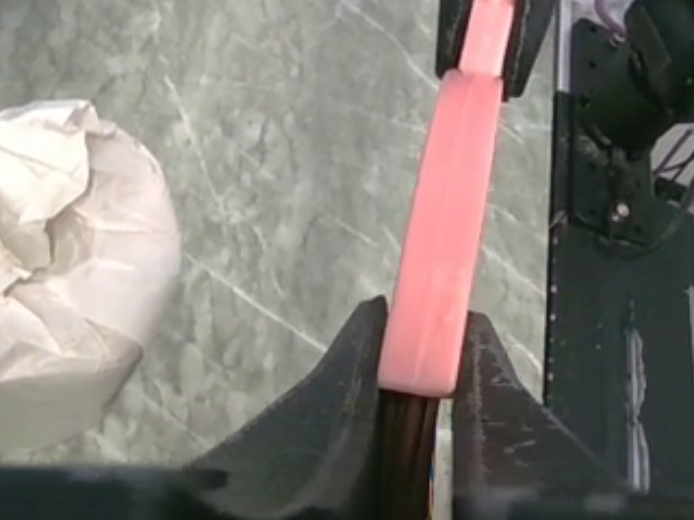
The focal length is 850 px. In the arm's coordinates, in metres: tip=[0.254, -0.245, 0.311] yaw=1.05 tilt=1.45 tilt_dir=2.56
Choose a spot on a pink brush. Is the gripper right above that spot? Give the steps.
Pink brush: pixel (428, 321)
Going straight down, the gripper lands at: (431, 329)
Offset right in the image ≈ -0.008 m
Offset up in the image ≈ -0.008 m
Image right, in the arm's axes = (cos(yaw), sin(yaw)) = (cos(1.05), sin(1.05)) = (0.498, 0.867)
Image up, in the arm's axes = (-sin(yaw), cos(yaw)) = (-0.867, 0.498)
Move = offset right * image right + offset up * image up = -0.008 * (0.498, 0.867) + (-0.008) * (-0.867, 0.498) = (0.003, -0.011) m
Goal = tip + move = (0.254, -0.245) + (0.003, -0.011) = (0.257, -0.256) m
Length of the move = sqrt(0.003^2 + (-0.011)^2) = 0.011 m
Lined up (within 0.02 m)? 0.011 < 0.02, so yes
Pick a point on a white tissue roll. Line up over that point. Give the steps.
White tissue roll: pixel (27, 228)
Going straight down, the gripper lands at: (431, 329)
Offset right in the image ≈ -0.086 m
Offset up in the image ≈ 0.099 m
Image right, in the arm's axes = (cos(yaw), sin(yaw)) = (cos(1.05), sin(1.05)) = (0.498, 0.867)
Image up, in the arm's axes = (-sin(yaw), cos(yaw)) = (-0.867, 0.498)
Move = offset right * image right + offset up * image up = -0.086 * (0.498, 0.867) + 0.099 * (-0.867, 0.498) = (-0.129, -0.025) m
Goal = tip + move = (0.254, -0.245) + (-0.129, -0.025) = (0.125, -0.270) m
Length of the move = sqrt((-0.129)^2 + (-0.025)^2) = 0.131 m
Lined up to begin with (within 0.02 m)? 0.131 >= 0.02, so no
